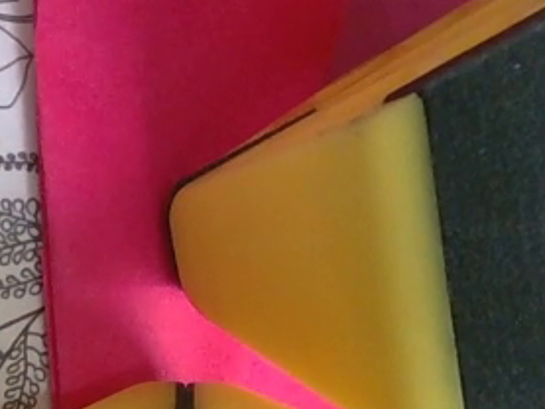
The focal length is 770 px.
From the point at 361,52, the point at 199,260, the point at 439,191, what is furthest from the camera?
the point at 361,52

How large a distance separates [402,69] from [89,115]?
36 millimetres

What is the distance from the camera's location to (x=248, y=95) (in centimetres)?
10.6

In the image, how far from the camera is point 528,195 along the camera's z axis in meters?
0.066

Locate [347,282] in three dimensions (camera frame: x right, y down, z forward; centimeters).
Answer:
(0.7, 0.7, 7.4)

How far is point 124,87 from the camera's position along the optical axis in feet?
0.300

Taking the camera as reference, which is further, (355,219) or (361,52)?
(361,52)

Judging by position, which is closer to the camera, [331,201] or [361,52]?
[331,201]

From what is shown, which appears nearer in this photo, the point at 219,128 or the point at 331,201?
the point at 331,201

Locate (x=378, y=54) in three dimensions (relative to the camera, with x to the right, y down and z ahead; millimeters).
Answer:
(17, -24, 125)

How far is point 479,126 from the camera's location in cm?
6.6

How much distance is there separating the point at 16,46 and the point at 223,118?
0.030 metres

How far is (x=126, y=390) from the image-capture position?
0.088 meters

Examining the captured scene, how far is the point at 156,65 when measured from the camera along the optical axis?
95mm

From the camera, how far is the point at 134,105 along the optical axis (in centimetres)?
9.3

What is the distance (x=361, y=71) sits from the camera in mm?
110

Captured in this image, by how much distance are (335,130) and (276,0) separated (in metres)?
0.045

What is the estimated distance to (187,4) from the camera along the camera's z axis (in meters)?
0.098

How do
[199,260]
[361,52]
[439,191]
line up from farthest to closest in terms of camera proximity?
[361,52] > [199,260] > [439,191]

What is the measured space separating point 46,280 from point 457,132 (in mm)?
48

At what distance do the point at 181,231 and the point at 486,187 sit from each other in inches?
1.52

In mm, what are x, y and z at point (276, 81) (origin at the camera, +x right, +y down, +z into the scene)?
(0, -18, 109)

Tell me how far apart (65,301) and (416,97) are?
0.046 meters
